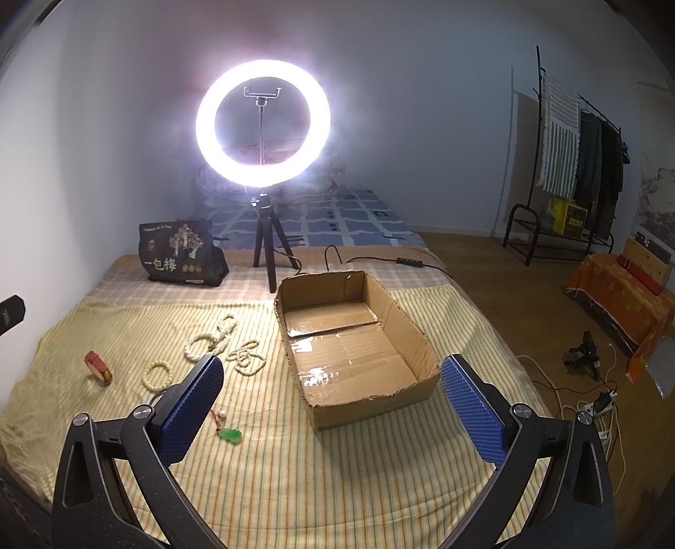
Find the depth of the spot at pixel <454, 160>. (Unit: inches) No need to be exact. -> ~64in
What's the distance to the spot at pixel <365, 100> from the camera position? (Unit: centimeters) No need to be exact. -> ~141cm
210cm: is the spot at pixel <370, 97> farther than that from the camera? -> no
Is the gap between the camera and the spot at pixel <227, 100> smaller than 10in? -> no
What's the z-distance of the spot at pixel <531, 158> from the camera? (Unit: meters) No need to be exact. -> ~1.56m
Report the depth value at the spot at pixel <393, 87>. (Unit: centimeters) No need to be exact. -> ~135cm
